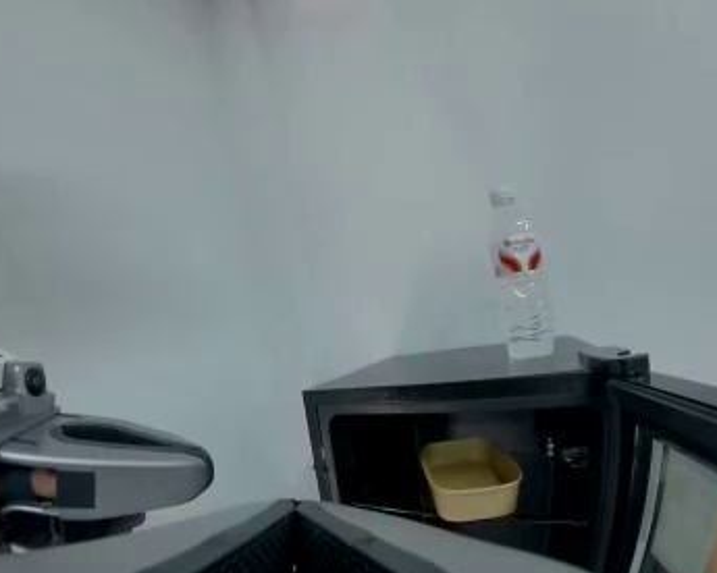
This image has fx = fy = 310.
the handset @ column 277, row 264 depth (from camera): Not in the image
pixel column 213, row 181 z distance from camera: 80.1 cm
pixel of the container: column 472, row 480
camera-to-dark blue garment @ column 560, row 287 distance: Dark blue garment not visible
